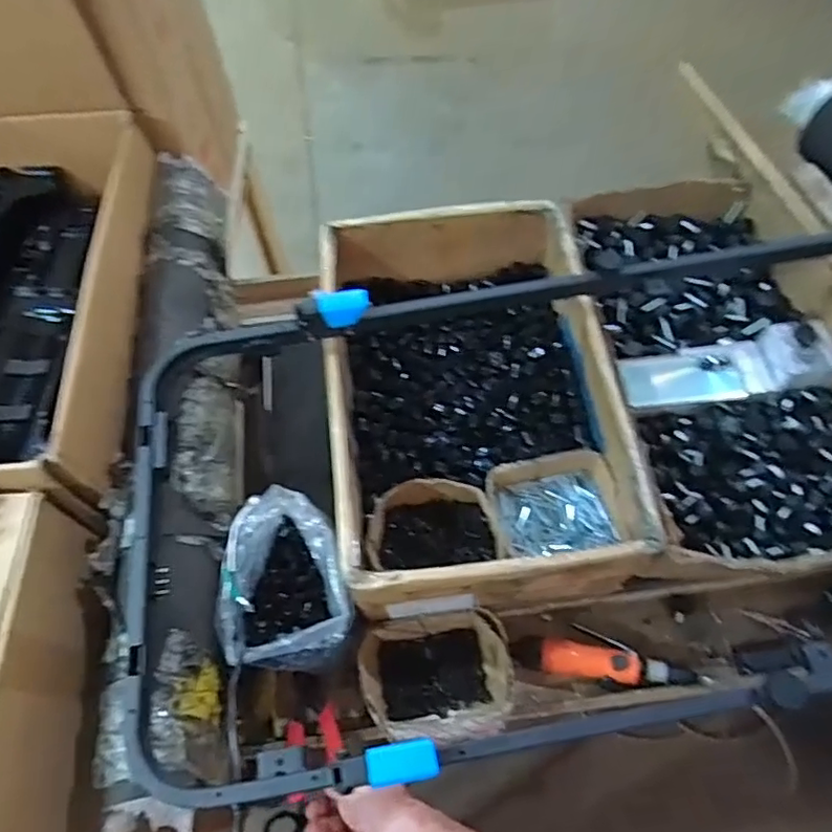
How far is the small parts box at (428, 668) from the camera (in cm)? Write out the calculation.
Opposite edges: (358, 674), (514, 674)
Actual span across the line of sight ≈ 18.6 cm
Apparent span = 514 − 358 = 156 px
Focal length ≈ 630 px
Distance from the camera = focal length × actual span / apparent span = 630 × 18.6 / 156 = 75.1 cm
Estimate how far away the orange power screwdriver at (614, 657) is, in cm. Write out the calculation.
Opposite edges: (509, 647), (696, 674)
Actual span across the line of sight ≈ 23.5 cm
Apparent span = √((696 − 509)² + (674 − 647)²) = 189 px
Distance from the camera = focal length × actual span / apparent span = 630 × 23.5 / 189 = 78.3 cm
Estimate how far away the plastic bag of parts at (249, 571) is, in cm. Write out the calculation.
Opposite edges: (280, 485), (280, 670)
Actual span across the line of sight ≈ 20.8 cm
Apparent span = 670 − 485 = 185 px
Distance from the camera = focal length × actual span / apparent span = 630 × 20.8 / 185 = 70.8 cm
